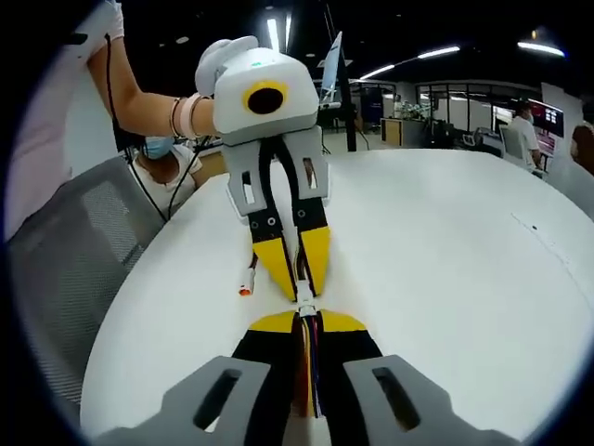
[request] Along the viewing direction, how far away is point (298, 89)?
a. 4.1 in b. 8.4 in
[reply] a
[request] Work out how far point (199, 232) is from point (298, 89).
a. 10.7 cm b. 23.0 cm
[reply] b
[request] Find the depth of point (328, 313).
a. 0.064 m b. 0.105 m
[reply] b
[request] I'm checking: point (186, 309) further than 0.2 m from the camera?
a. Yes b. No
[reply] b
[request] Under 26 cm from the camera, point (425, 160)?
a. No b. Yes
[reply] a
